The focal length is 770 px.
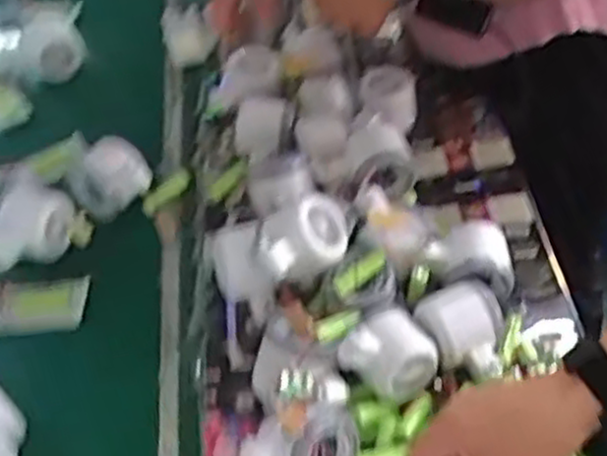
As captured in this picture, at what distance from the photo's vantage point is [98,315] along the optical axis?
70.7 centimetres

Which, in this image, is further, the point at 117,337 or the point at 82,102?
the point at 82,102

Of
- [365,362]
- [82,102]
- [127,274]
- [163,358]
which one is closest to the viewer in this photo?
[365,362]

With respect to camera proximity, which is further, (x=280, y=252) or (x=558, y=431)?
(x=280, y=252)

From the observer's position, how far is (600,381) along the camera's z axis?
0.396 meters

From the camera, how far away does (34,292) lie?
717mm

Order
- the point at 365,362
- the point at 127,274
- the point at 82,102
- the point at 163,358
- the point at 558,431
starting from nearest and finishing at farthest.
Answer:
the point at 558,431 < the point at 365,362 < the point at 163,358 < the point at 127,274 < the point at 82,102

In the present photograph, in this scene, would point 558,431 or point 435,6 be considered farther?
point 435,6

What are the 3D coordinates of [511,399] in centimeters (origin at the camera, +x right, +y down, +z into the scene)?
(12.0, 9.9, 43.0)

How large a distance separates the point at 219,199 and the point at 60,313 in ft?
0.569

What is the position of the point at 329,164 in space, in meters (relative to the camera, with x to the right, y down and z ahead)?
(0.024, -0.056, 0.694)

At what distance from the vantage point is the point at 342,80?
778 millimetres

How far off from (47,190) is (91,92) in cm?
24.3

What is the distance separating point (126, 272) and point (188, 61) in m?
0.308

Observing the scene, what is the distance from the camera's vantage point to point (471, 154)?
76.2 centimetres

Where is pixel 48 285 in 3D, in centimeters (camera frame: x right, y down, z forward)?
(-22.5, 5.2, 72.4)

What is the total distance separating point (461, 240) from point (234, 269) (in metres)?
0.193

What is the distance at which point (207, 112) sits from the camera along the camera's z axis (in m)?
0.824

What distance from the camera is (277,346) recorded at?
56.9cm

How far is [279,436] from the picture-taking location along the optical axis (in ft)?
1.694

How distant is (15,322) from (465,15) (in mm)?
482

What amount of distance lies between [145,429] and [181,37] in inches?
18.34

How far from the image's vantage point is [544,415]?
40.6 cm
